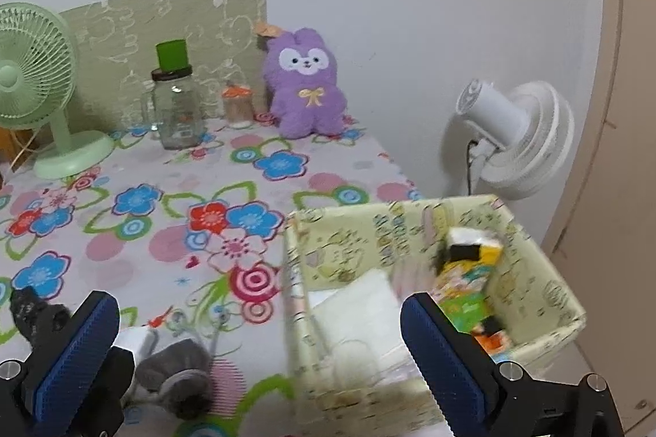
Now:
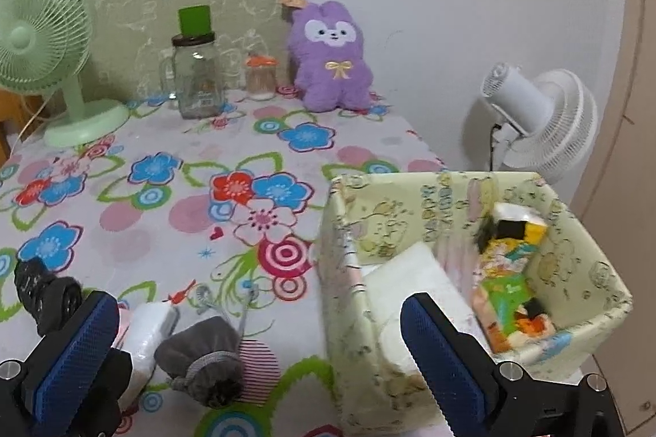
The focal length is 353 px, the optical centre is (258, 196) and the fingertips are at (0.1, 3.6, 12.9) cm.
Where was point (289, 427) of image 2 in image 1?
[254, 436]
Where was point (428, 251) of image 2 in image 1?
[383, 276]
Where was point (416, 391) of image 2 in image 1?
[346, 406]
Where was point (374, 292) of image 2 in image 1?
[329, 315]
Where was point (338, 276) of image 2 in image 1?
[289, 304]
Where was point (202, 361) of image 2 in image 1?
[174, 378]
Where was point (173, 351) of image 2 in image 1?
[150, 369]
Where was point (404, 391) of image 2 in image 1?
[334, 406]
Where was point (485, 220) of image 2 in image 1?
[441, 244]
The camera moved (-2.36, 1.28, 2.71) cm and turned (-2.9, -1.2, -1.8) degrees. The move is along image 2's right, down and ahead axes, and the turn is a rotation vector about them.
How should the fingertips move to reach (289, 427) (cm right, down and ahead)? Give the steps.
Same point in image 1: (254, 436)
Lens distortion: too large to triangulate
Depth ≈ 19.4 cm
Right of the camera ≈ 2.0 cm
Down from the camera ≈ 15.0 cm
From the fingertips = (right, down, depth) − fingertips = (2.0, 15.0, 19.4) − (0.1, 3.6, 12.9) = (1.9, 11.4, 6.5) cm
Between the fingers? no
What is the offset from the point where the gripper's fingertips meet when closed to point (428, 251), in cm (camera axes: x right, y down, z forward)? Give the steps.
Same point in image 1: (383, 276)
Lens distortion: too large to triangulate
Depth ≈ 23.5 cm
Right of the camera ≈ 12.4 cm
Down from the camera ≈ 4.0 cm
From the fingertips = (right, down, depth) − fingertips = (12.4, 4.0, 23.5) − (0.1, 3.6, 12.9) = (12.3, 0.4, 10.6) cm
Between the fingers? no
